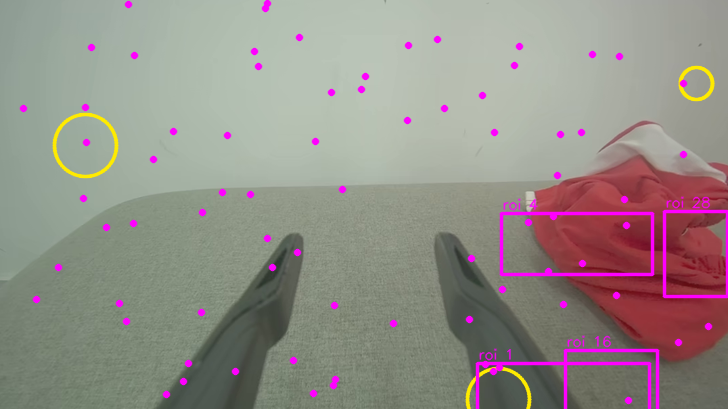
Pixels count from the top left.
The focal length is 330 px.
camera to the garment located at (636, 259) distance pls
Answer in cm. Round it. 21
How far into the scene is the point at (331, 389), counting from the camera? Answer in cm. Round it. 19
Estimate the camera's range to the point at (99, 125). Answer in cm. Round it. 59
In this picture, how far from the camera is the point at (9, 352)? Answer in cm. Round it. 22
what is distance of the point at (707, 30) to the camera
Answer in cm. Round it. 57
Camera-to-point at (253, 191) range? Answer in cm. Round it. 46
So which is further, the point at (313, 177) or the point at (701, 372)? point at (313, 177)
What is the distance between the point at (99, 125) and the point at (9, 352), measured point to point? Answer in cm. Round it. 50
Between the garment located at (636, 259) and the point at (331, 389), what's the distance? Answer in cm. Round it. 22
